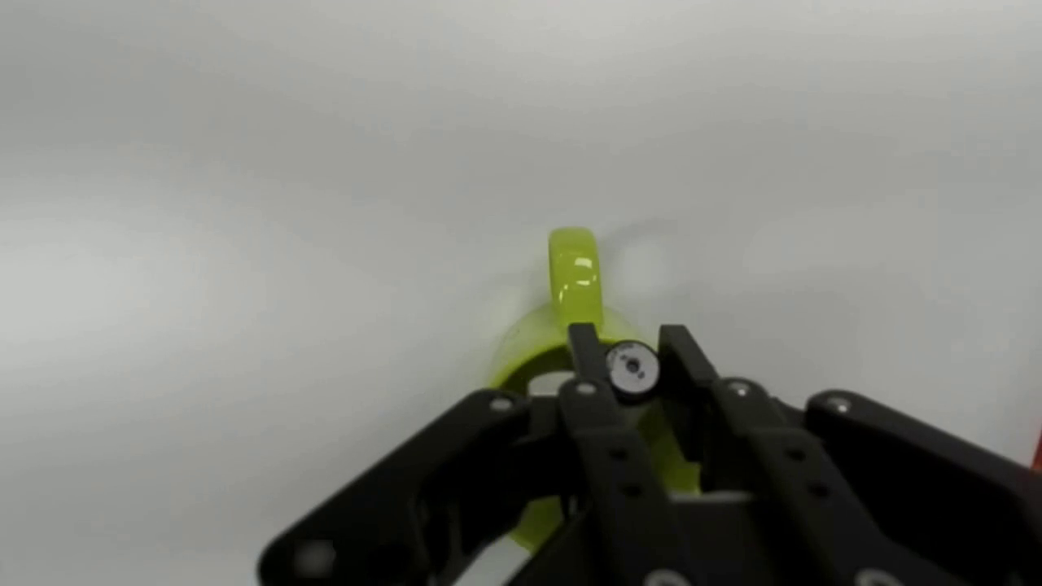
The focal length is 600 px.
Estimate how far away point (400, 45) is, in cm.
28.0
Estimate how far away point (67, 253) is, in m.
0.297
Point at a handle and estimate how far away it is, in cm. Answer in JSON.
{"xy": [573, 242], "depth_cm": 23.4}
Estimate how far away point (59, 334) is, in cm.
30.3
